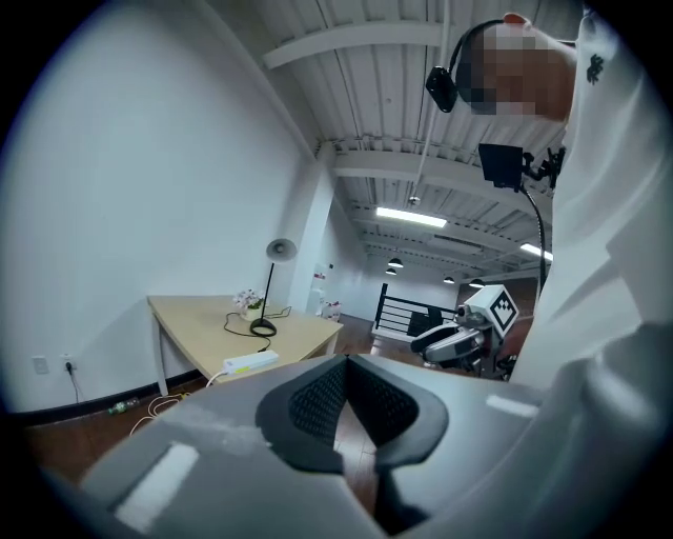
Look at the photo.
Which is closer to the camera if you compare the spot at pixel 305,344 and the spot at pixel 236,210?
spot at pixel 305,344
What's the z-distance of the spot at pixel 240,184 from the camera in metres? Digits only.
1.11
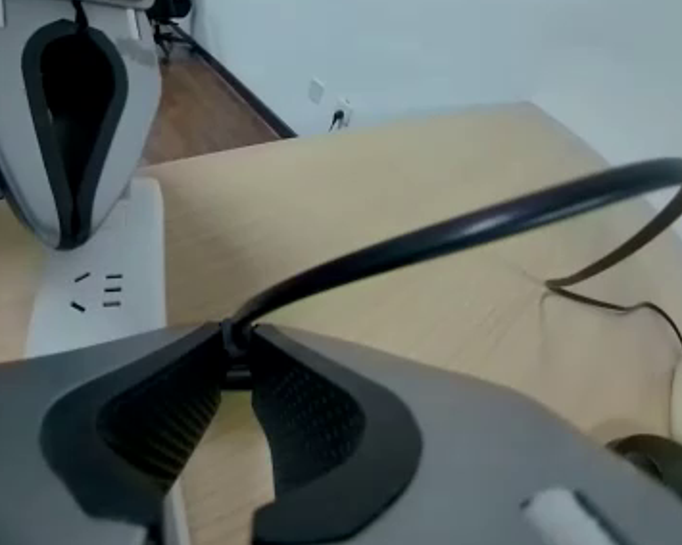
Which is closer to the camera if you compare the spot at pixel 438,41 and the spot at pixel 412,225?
spot at pixel 412,225
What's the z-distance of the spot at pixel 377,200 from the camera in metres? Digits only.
0.24
